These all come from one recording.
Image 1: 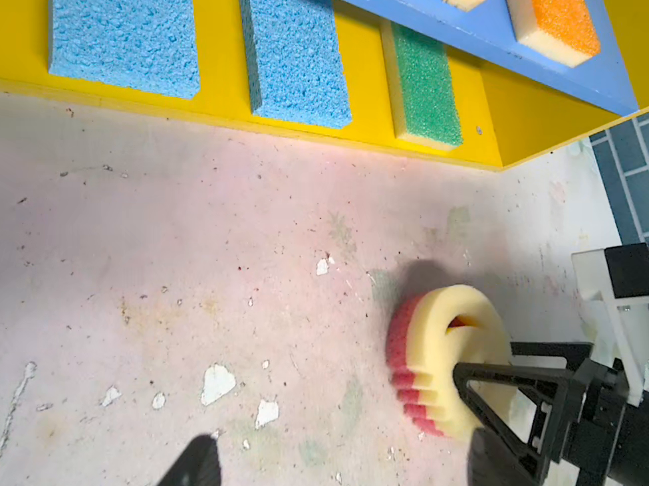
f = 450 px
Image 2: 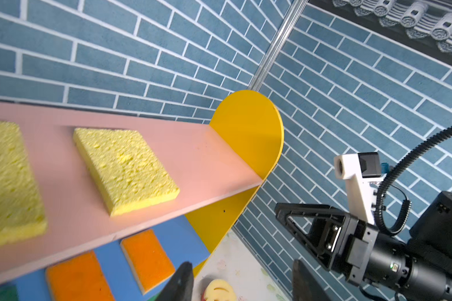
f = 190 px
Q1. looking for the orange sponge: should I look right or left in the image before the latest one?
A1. right

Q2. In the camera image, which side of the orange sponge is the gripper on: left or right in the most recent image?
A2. right

